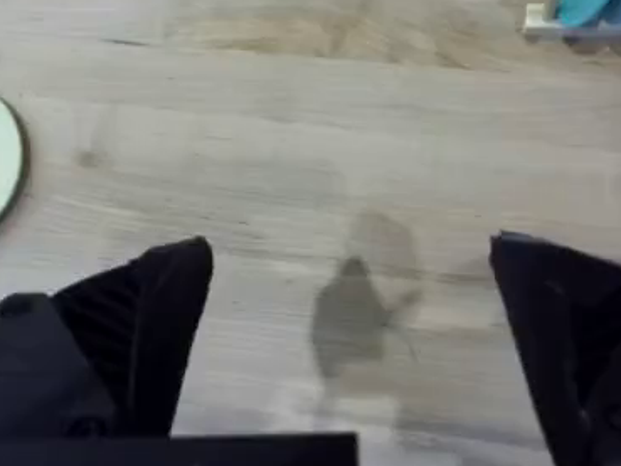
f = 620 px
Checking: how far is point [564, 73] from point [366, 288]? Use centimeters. 18.4cm
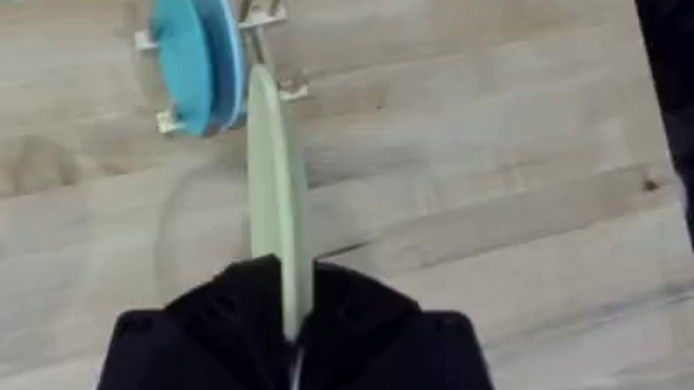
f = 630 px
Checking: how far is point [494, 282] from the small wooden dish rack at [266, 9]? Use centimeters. 31.4cm
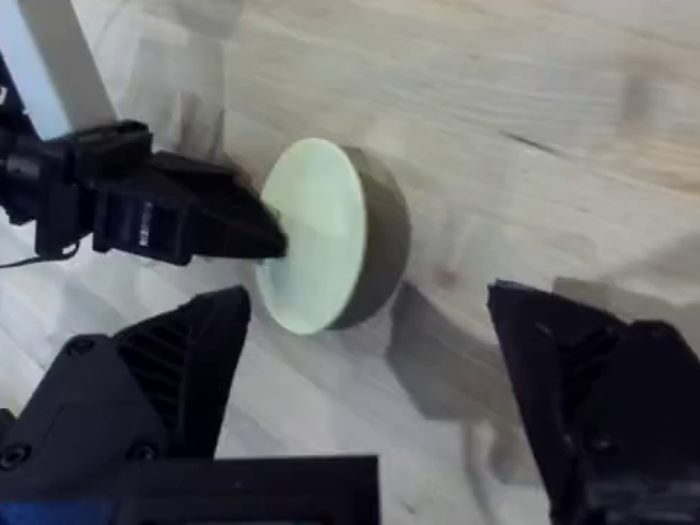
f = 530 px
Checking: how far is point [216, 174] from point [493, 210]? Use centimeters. 17.9cm
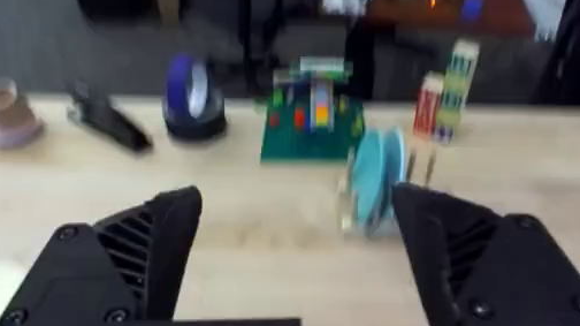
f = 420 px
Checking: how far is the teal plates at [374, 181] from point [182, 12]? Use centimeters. 201.6cm
